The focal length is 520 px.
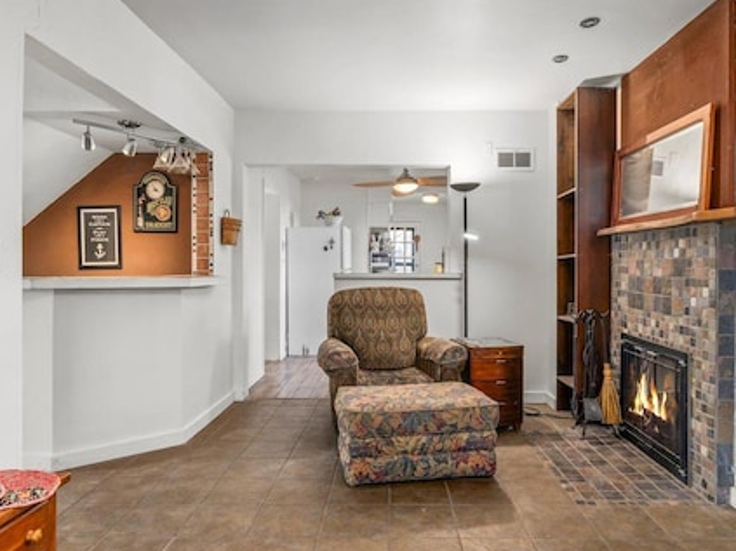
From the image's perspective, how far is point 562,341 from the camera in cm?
423

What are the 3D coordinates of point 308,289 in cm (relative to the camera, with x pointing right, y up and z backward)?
(-75, -18, -689)

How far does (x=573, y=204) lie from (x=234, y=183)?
290 centimetres

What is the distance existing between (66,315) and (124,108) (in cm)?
126

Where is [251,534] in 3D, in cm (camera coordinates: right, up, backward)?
(-50, -113, -234)

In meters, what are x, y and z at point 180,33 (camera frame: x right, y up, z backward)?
(-1.10, 1.43, -3.12)

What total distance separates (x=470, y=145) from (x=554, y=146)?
0.71 metres

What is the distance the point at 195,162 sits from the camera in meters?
4.11

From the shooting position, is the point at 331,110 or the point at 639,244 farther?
the point at 331,110

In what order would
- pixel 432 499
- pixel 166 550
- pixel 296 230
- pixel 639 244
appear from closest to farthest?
pixel 166 550 < pixel 432 499 < pixel 639 244 < pixel 296 230

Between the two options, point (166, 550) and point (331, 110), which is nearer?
point (166, 550)

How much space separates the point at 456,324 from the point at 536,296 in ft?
2.48

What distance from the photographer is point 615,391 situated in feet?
11.3

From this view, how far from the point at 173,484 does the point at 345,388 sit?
3.50ft

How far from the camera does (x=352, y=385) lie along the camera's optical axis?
11.2ft

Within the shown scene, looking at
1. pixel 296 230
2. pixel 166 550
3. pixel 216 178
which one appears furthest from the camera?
pixel 296 230

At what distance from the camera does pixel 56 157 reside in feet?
14.4

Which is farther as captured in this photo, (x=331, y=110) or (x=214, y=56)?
(x=331, y=110)

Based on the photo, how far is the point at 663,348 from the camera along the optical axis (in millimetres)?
2908

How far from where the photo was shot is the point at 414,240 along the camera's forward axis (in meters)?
9.08

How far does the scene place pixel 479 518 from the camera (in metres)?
2.41

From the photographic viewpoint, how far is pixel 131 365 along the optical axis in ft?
11.1

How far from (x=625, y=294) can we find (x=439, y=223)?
579 centimetres
